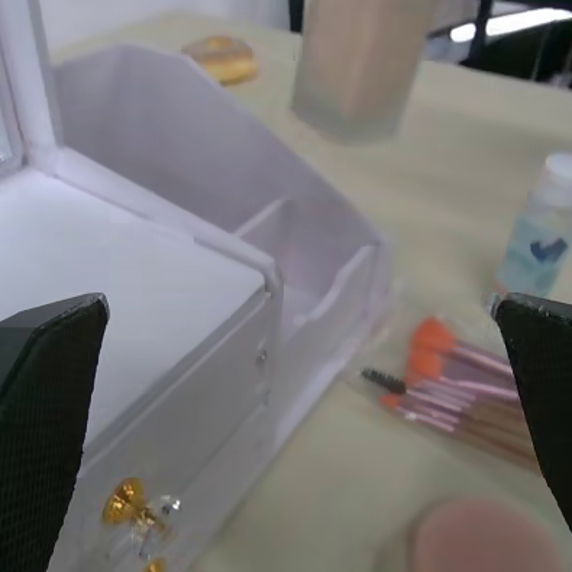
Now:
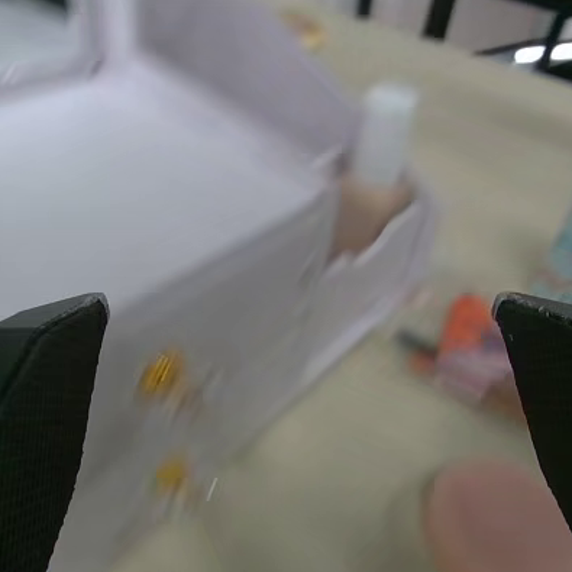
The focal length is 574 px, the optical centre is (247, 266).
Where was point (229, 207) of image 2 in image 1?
[171, 314]
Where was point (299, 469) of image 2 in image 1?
[283, 537]
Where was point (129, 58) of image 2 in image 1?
[54, 154]
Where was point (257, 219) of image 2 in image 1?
[200, 324]
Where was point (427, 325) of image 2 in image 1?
[393, 358]
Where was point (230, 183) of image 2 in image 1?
[170, 283]
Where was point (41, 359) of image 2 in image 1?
on the gripper
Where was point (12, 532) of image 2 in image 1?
on the gripper
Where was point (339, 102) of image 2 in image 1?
[275, 152]
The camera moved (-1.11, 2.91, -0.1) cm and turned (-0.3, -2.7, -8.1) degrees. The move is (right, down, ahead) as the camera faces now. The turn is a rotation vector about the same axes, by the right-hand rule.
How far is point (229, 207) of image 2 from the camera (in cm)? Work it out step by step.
Same point in image 1: (171, 314)
Lens distortion: small
Corrected for the turn = (171, 314) rotated by (0.3, 2.7, 8.1) degrees = (193, 302)
Shift in y = 302 - 207 = 95 px
Pixels from centre = 302 - 266 = 36 px
Depth = (focal length * move down - pixels from centre * move ahead) / shift = (574 * 2.91 - 36 * (-0.1)) / 95 = (1670.34 - (-3.6)) / 95 = 1673.94 / 95 = 17.6 cm
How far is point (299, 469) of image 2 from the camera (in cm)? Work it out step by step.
Same point in image 1: (283, 537)
Lens distortion: small
Corrected for the turn = (283, 537) rotated by (0.3, 2.7, 8.1) degrees = (272, 538)
Shift in y = 538 - 469 = 69 px
Pixels from centre = 538 - 266 = 272 px
Depth = (focal length * move down - pixels from centre * move ahead) / shift = (574 * 2.91 - 272 * (-0.1)) / 69 = (1670.34 - (-27.2)) / 69 = 1697.54 / 69 = 24.6 cm
